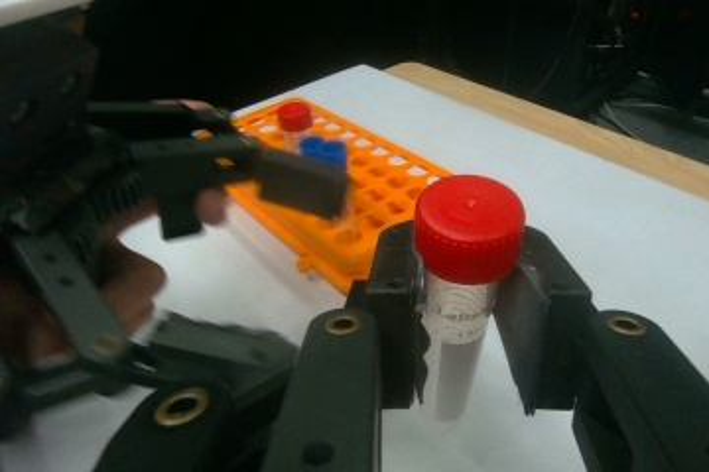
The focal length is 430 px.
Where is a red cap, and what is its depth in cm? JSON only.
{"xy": [467, 211], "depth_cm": 8.1}
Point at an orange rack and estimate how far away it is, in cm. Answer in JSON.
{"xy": [392, 174], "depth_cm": 34.4}
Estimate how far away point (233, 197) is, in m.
0.39
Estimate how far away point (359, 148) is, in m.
0.38
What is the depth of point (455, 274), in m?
0.08
